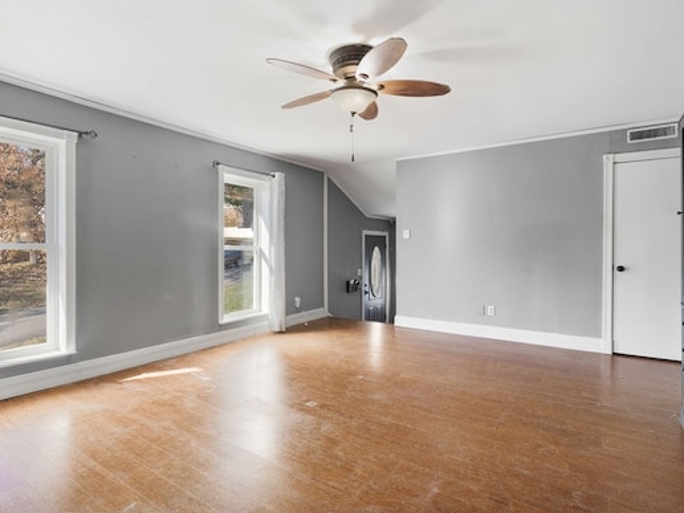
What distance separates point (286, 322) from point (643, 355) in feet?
14.2

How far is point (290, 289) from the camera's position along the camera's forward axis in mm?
5918

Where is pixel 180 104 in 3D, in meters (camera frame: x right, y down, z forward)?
(-1.49, -1.41, 3.51)

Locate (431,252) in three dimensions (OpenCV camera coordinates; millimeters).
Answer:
(1266, -61, 5595)

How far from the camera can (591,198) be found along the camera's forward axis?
4514mm

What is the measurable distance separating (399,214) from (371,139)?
1434 millimetres

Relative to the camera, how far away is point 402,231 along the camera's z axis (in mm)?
5826

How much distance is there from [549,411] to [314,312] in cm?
400

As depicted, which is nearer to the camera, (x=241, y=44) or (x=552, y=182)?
(x=241, y=44)

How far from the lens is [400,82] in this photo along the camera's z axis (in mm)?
2475

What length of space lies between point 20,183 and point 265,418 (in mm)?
2770

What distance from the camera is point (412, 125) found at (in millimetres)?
4211

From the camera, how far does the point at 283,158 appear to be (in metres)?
5.69

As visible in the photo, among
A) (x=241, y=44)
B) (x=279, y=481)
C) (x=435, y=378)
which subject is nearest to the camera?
(x=279, y=481)

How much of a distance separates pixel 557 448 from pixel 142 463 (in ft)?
7.93

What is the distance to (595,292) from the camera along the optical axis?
449 centimetres

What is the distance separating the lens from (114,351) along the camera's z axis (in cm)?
365

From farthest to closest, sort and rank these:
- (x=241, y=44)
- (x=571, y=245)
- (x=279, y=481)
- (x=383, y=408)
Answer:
(x=571, y=245)
(x=383, y=408)
(x=241, y=44)
(x=279, y=481)

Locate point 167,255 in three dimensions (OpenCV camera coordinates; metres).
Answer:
(-1.91, -0.02, 4.14)

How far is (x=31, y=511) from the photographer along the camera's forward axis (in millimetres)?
1725

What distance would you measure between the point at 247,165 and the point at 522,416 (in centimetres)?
418

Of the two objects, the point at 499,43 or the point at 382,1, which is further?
the point at 499,43
